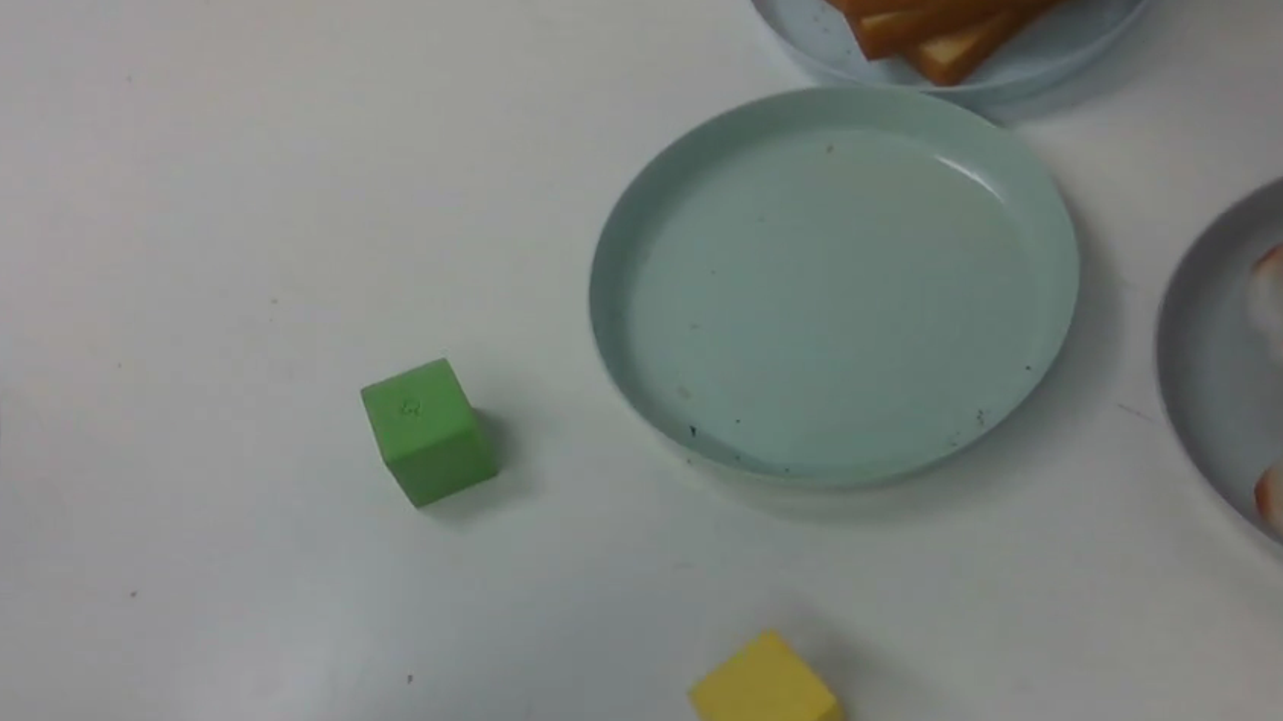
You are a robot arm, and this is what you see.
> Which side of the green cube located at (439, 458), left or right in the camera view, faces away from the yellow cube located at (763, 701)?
left
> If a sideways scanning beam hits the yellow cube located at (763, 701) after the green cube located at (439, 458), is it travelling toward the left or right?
right
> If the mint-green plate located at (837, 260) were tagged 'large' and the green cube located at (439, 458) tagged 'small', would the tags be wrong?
no
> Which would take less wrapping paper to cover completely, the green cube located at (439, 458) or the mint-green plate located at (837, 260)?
the green cube
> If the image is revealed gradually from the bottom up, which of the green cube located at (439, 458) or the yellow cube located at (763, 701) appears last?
the green cube
